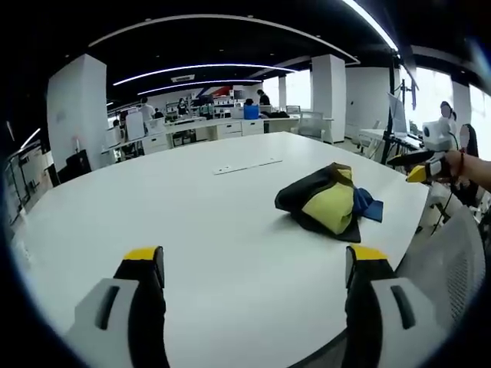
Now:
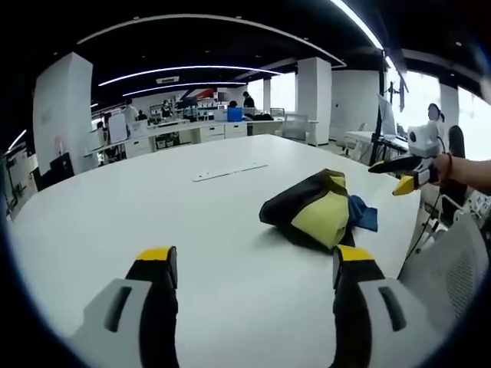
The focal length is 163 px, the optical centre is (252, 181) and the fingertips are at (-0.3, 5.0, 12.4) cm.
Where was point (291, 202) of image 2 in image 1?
[302, 191]
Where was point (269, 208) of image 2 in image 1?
[283, 195]
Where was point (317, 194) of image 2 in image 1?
[326, 185]
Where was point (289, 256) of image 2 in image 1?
[299, 241]
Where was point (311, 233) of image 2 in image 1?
[319, 219]
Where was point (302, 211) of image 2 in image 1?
[312, 199]
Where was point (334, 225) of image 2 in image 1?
[340, 213]
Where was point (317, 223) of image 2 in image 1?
[325, 210]
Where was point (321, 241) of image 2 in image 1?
[328, 227]
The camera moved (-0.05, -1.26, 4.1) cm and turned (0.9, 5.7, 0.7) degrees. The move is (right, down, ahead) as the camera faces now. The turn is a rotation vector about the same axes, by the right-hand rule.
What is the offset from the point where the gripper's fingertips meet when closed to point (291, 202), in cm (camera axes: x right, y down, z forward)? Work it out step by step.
Same point in image 1: (302, 191)
Lens distortion: small
With the camera's turn undone = (302, 191) rotated by (-0.9, -5.7, -0.7) degrees = (285, 193)
Disparity in y = 193 - 202 = -9 px, too small to triangulate
Estimated depth ~ 28.1 cm
Right of the camera ~ 6.8 cm
Down from the camera ~ 3.8 cm
From the fingertips = (right, down, depth) - fingertips = (6.8, 3.8, 28.1) - (-0.3, 5.0, 12.4) = (7.1, -1.2, 15.7) cm
Between the fingers? no
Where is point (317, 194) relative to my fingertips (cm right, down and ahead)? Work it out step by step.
Same point in image 1: (326, 185)
Lens distortion: too large to triangulate
Estimated depth ~ 28.7 cm
Right of the camera ~ 12.2 cm
Down from the camera ~ 2.6 cm
From the fingertips = (right, down, depth) - fingertips = (12.2, 2.6, 28.7) - (-0.3, 5.0, 12.4) = (12.5, -2.4, 16.3) cm
Between the fingers? no
